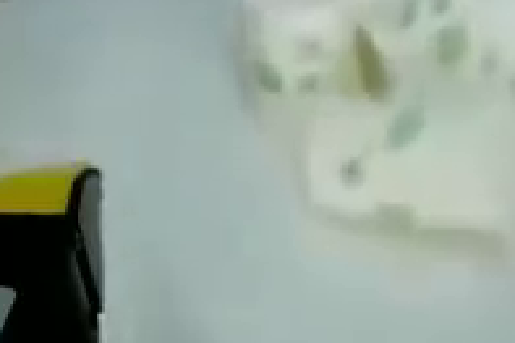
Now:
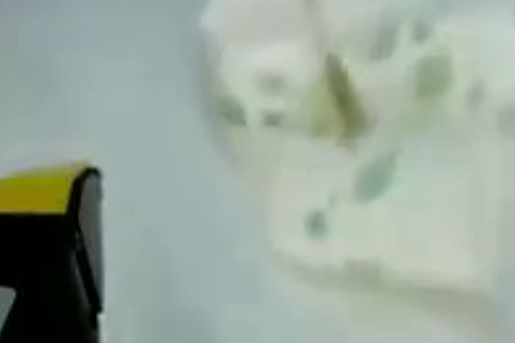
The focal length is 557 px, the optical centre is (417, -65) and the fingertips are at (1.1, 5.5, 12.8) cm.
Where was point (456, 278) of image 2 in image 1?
[477, 221]
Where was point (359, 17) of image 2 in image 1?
out of view
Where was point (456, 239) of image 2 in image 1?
[476, 187]
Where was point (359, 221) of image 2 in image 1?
[391, 167]
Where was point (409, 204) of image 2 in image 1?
[433, 155]
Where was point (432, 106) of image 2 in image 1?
[451, 71]
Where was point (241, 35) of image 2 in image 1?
[280, 3]
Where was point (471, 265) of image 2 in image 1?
[491, 210]
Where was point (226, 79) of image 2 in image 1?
[265, 46]
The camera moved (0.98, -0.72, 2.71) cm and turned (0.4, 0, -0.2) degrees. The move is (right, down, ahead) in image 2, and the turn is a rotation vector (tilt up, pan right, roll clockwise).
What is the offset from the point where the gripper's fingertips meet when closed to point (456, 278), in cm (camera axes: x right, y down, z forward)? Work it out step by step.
Same point in image 1: (477, 221)
Lens distortion: too large to triangulate
Depth by eye ≈ 17.5 cm
Right of the camera ≈ 1.4 cm
Down from the camera ≈ 12.5 cm
From the fingertips = (right, down, depth) − fingertips = (1.4, 12.5, 17.5) − (1.1, 5.5, 12.8) = (0.3, 7.0, 4.7) cm
If I closed now, would that point be between the fingertips? no
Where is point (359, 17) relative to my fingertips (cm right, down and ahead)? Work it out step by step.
Same point in image 1: out of view, so can't triangulate
Depth by eye ≈ 26.8 cm
Right of the camera = (x − centre x) × depth / focal length = (359 − 417) × 26.8 / 557 = -2.8 cm
Down from the camera = (y − centre y) × depth / focal length = (17 − (-65)) × 26.8 / 557 = 3.9 cm
From the fingertips = (right, down, depth) − fingertips = (-2.8, 3.9, 26.8) − (1.1, 5.5, 12.8) = (-3.9, -1.6, 14.0) cm
If I closed now, would that point be between the fingertips? no
